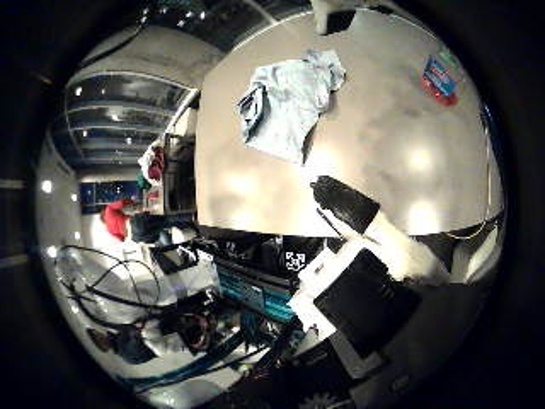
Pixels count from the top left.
Point (179,133) is at a depth of 1.576m.
The estimated depth of the crumpled grey-blue cloth @ (286,94) from the camera is 0.263m.
A straight line from the crumpled grey-blue cloth @ (286,94) to point (266,186) would be 0.248m long.
The z-distance from the camera to point (246,181) is 0.389m.
From the viewpoint of this photo, point (309,133) is 0.274m away.
